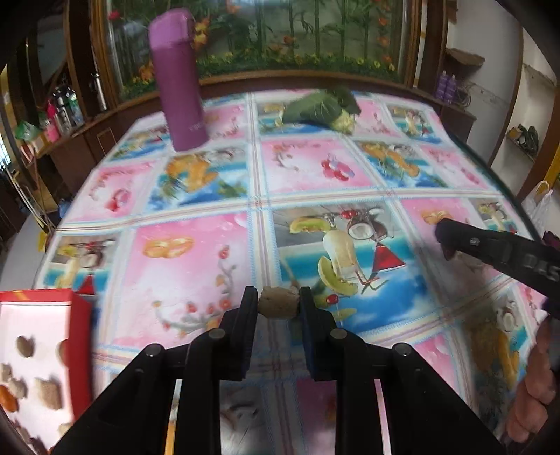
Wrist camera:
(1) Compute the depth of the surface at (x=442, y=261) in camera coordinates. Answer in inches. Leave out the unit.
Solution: 6.5
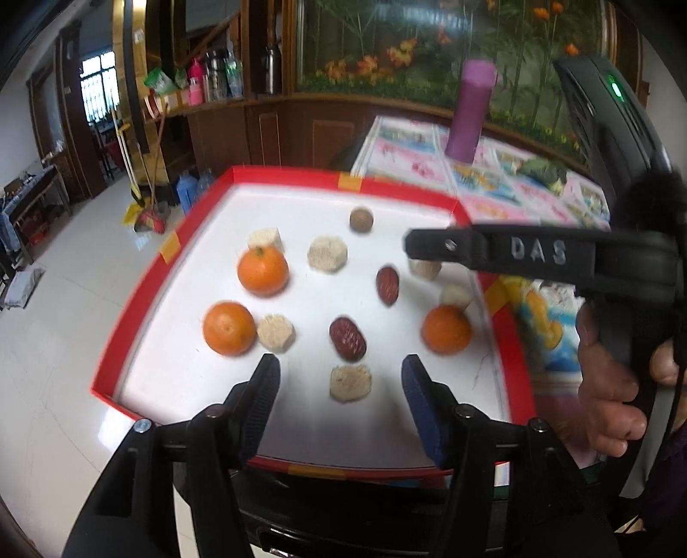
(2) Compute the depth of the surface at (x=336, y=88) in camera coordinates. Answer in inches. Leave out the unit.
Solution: 43.1
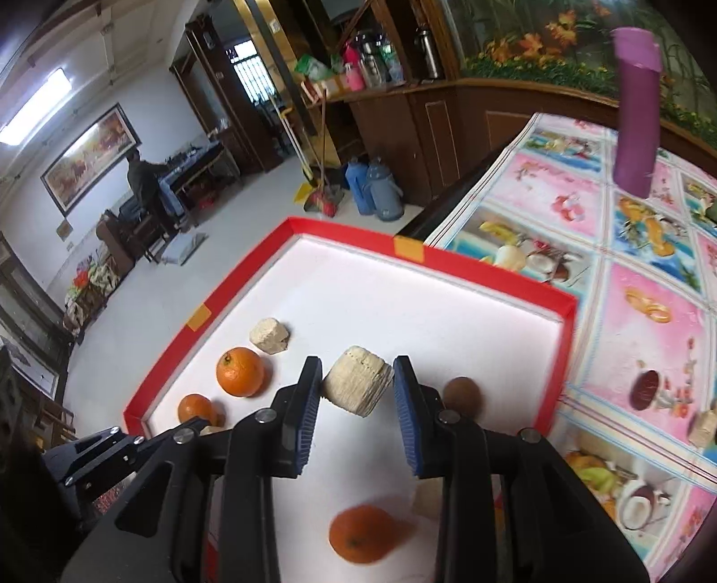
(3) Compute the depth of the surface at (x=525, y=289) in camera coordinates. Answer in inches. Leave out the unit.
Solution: 6.0
